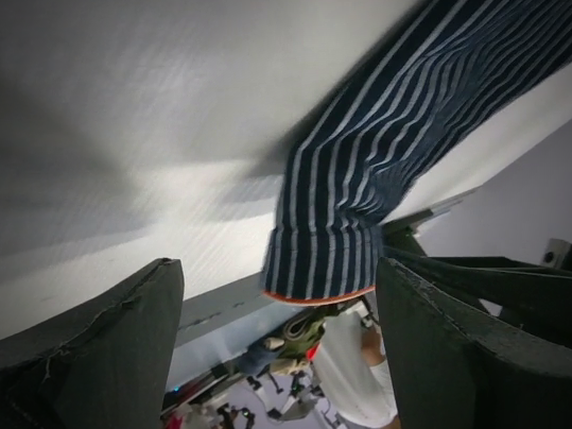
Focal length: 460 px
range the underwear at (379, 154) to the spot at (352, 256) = 3.9 cm
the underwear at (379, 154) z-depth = 16.6 cm
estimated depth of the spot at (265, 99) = 13.1 cm
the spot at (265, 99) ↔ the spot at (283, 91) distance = 0.6 cm
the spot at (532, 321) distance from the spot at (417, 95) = 9.6 cm
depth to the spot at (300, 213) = 16.2 cm
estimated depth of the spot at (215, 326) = 42.3 cm
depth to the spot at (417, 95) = 15.6 cm
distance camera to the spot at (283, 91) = 13.3 cm
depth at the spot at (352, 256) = 17.0 cm
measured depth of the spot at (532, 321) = 17.2 cm
